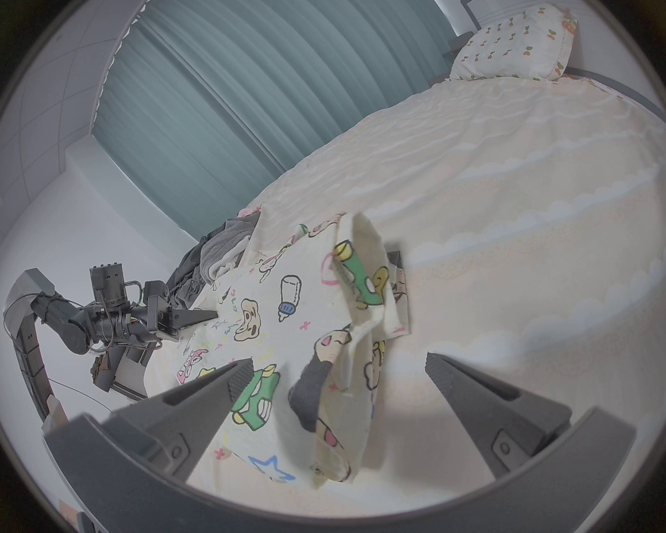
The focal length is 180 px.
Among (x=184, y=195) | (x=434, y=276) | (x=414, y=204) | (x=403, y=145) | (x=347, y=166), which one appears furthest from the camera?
(x=184, y=195)

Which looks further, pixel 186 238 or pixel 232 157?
pixel 186 238

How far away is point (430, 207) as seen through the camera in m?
0.15

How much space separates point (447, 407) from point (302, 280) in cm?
10.8

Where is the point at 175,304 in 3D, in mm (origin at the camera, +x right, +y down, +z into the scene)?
(-640, 153, 597)

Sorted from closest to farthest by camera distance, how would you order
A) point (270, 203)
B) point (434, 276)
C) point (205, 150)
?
point (434, 276) < point (270, 203) < point (205, 150)

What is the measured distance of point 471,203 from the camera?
0.412 feet

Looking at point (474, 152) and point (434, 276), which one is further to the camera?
point (474, 152)

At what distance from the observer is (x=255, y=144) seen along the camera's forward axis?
127.6 centimetres

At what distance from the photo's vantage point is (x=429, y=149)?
8.81 inches

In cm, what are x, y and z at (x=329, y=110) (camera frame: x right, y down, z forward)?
(-2.5, -113.6, 109.9)

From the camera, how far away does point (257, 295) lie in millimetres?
170

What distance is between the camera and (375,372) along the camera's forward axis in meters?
0.10

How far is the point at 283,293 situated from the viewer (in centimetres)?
14.2

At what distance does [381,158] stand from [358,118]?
1217 millimetres

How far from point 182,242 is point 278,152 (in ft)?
5.71

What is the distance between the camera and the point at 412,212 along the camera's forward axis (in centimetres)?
16.2

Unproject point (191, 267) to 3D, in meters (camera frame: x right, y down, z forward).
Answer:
(-0.562, 0.004, 0.623)

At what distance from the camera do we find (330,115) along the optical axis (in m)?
1.13

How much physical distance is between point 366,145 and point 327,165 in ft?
0.48

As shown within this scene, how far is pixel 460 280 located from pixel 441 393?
67 mm

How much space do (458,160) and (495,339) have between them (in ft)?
0.64

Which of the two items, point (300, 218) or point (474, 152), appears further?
point (300, 218)
